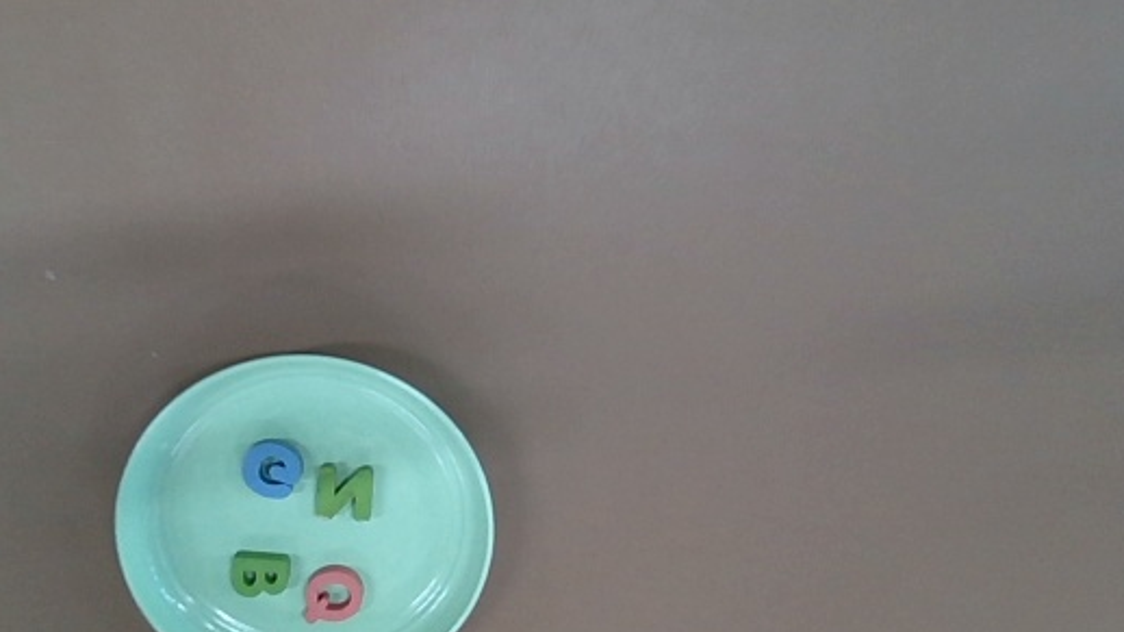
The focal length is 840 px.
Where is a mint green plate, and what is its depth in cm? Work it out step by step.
Position in the image: (419, 554)
Endpoints: (116, 525), (493, 525)
Size in the image = 493 - 116 = 377 px
Actual size ≈ 19.7 cm
Depth = focal length · actual size / size in the image = 840 · 19.7 / 377 = 43.9 cm
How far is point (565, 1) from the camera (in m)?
0.41
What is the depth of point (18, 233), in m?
0.42
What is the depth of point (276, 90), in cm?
40.7
